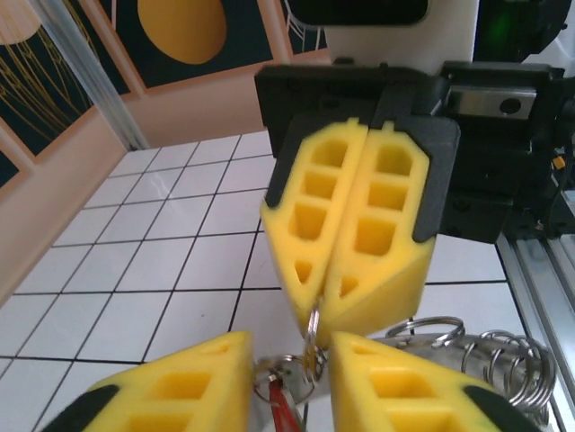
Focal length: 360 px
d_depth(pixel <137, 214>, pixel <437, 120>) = 529 mm
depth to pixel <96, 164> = 802 mm
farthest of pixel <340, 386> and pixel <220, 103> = pixel <220, 103>
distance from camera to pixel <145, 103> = 833 mm
